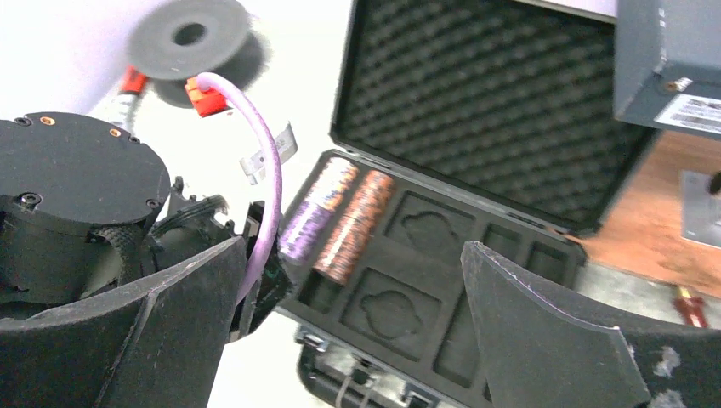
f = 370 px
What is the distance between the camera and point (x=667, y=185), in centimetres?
~46.4 centimetres
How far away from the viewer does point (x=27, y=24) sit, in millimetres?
~537 millimetres
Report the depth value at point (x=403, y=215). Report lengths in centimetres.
~44.4 centimetres
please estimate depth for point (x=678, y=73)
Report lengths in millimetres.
~167 millimetres
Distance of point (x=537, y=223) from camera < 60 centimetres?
Yes
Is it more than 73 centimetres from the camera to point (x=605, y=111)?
No
